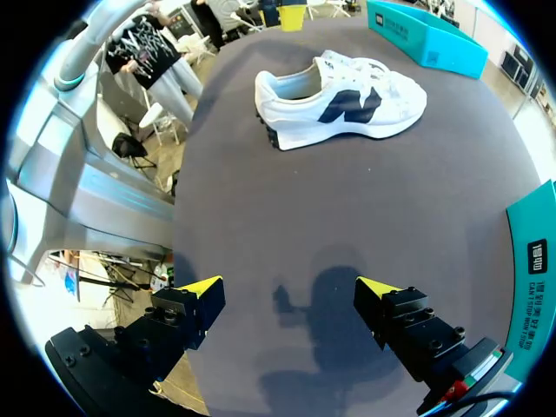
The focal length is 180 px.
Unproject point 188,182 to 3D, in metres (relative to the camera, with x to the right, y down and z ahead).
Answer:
(-0.205, -0.063, 0.328)

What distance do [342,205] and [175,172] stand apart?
1072mm

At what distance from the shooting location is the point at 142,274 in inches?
42.09

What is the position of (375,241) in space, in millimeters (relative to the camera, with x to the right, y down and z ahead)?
(110, 35, 216)

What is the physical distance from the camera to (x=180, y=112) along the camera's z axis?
3.910ft

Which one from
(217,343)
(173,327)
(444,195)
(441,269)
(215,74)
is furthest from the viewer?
(215,74)

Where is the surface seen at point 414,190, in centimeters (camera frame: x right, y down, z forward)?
(17.8, -3.3, 21.6)

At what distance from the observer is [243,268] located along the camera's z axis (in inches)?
9.90

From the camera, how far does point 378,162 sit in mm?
241

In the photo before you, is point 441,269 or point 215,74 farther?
point 215,74

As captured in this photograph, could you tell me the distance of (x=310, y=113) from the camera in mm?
215

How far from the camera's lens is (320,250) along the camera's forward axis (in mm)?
232

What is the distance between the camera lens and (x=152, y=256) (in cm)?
60.4

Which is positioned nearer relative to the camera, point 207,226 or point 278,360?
point 278,360

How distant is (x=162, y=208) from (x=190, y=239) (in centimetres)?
41.3

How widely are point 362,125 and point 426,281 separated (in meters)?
0.239

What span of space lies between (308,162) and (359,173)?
7.8 centimetres

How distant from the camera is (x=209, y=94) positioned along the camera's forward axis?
1.364 ft

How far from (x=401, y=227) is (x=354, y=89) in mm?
191

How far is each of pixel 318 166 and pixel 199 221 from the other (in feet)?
0.724

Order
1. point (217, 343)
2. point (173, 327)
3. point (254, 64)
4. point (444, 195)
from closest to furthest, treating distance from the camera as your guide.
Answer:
1. point (173, 327)
2. point (444, 195)
3. point (217, 343)
4. point (254, 64)

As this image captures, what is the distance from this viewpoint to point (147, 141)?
6.383ft

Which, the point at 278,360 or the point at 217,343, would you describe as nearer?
the point at 278,360
